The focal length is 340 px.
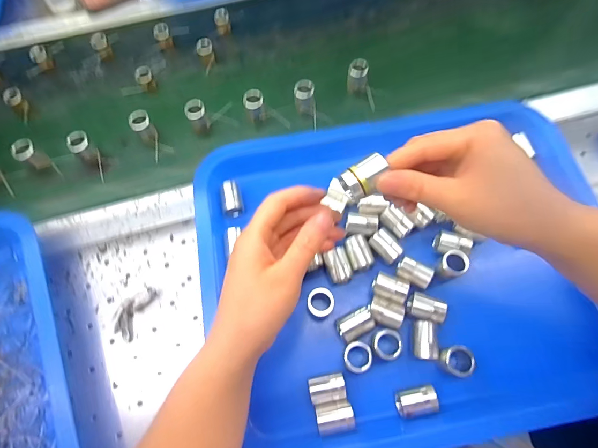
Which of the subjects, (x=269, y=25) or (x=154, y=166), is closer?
(x=154, y=166)

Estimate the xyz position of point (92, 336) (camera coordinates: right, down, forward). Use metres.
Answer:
(-0.194, 0.106, 0.317)

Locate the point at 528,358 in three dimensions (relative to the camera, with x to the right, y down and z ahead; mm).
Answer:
(219, 128, 321)

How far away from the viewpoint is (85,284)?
13.13 inches

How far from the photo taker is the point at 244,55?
46.2 centimetres

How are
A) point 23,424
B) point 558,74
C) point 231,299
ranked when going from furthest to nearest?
point 558,74 → point 23,424 → point 231,299

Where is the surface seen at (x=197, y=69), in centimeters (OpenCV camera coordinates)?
(-13.5, -20.6, 44.9)

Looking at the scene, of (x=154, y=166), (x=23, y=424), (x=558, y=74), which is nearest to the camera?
(x=23, y=424)

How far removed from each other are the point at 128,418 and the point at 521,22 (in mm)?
669

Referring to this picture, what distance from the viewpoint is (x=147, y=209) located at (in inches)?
14.39

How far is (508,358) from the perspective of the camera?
1.084 feet

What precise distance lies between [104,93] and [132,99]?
4.3cm

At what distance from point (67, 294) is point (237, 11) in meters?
0.432

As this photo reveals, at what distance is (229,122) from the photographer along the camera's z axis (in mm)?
414

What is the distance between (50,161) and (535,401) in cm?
56.2

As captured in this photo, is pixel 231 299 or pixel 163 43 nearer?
pixel 231 299

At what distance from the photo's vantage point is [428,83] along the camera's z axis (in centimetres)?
43.5

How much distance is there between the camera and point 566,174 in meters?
0.341

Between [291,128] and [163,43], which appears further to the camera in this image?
[163,43]

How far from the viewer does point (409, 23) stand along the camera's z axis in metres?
0.479

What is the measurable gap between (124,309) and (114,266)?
48 millimetres

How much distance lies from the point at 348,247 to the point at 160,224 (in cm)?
19.9

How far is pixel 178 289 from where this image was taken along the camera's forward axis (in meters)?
0.331
